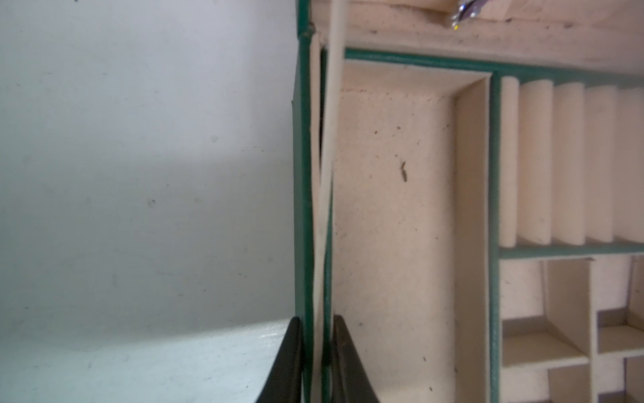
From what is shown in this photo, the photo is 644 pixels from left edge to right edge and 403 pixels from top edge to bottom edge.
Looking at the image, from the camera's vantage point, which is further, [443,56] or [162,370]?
[162,370]

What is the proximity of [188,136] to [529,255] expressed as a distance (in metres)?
0.167

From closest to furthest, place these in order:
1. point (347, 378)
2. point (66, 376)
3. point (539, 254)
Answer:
point (347, 378) < point (539, 254) < point (66, 376)

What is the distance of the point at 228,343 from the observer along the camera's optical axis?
0.127 metres

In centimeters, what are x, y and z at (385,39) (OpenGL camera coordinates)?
(2.4, 5.1, -7.8)

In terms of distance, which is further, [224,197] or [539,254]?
[224,197]

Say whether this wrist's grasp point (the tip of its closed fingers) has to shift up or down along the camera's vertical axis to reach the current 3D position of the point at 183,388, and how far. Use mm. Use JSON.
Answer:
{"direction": "down", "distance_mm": 46}

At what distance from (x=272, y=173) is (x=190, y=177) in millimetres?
44

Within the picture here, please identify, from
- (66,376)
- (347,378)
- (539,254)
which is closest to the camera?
(347,378)

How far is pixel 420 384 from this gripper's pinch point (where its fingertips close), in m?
0.054

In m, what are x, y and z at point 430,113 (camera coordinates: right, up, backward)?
(0.047, 0.033, -0.095)

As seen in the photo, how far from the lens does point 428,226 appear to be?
0.313 ft

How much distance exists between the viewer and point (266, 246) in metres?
0.130

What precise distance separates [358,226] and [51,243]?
15.3cm

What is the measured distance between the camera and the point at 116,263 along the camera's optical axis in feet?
0.388

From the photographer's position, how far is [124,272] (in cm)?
11.9

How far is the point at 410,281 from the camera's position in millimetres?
95

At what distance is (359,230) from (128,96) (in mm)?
135

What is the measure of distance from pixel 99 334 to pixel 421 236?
6.54 inches

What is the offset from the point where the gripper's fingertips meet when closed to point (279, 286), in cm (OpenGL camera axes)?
(-2.2, 0.3, -3.6)

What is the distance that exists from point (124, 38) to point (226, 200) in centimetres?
9.5

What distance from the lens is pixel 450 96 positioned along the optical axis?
0.094 m

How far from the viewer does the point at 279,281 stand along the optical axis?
131mm

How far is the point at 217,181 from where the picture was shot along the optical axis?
0.126m

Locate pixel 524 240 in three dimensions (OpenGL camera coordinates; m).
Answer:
(0.084, -0.016, -0.092)

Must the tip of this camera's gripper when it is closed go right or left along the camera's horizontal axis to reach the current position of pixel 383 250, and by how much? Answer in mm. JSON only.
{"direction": "right", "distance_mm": 27}

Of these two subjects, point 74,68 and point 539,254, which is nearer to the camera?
point 539,254
